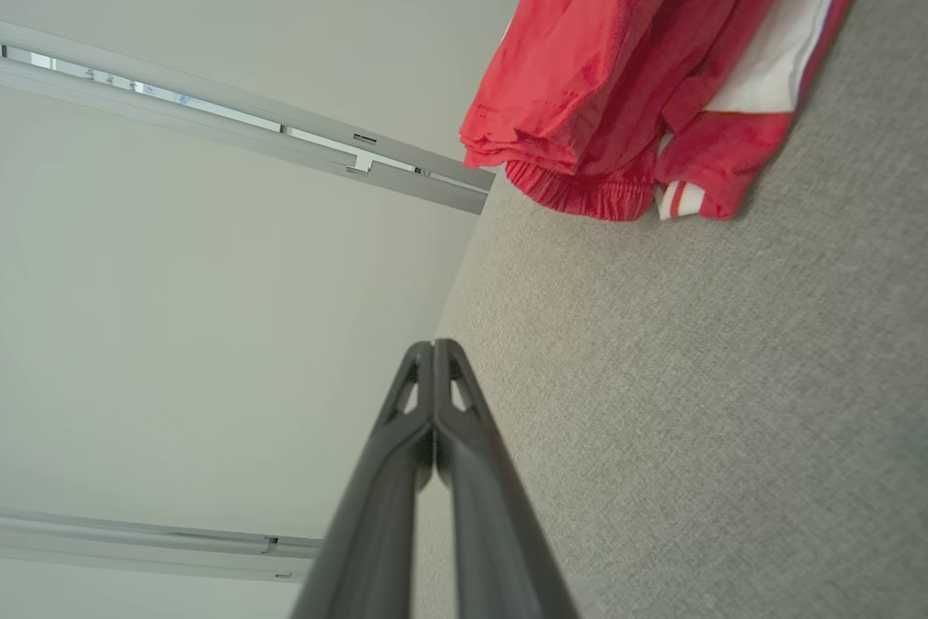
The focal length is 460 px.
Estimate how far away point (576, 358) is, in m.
0.246
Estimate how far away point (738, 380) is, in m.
0.162
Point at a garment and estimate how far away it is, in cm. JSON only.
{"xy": [622, 107], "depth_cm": 18.0}
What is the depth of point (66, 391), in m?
0.863
